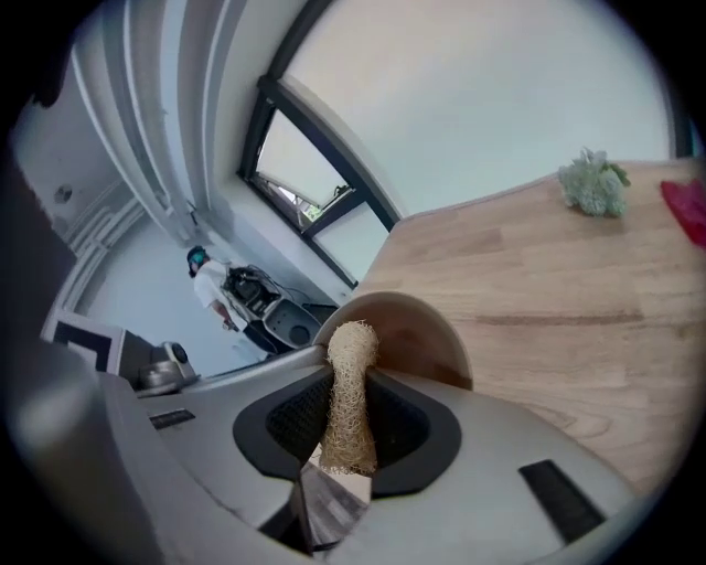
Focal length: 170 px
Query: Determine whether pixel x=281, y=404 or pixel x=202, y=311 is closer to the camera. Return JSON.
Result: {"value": "pixel x=281, y=404"}
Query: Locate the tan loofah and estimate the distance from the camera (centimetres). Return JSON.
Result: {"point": [350, 344], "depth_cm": 10.4}
